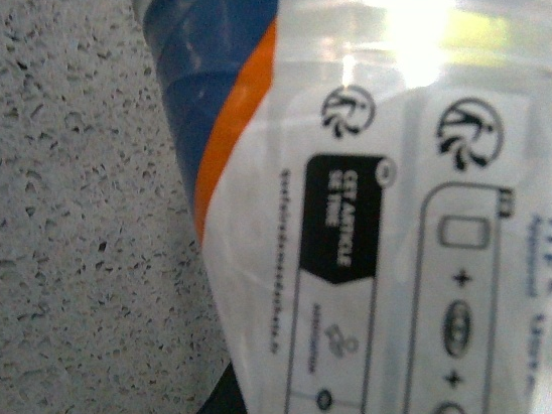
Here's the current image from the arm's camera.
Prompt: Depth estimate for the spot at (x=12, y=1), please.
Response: Approximately 3.7 in.

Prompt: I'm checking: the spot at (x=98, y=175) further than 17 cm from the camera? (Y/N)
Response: N

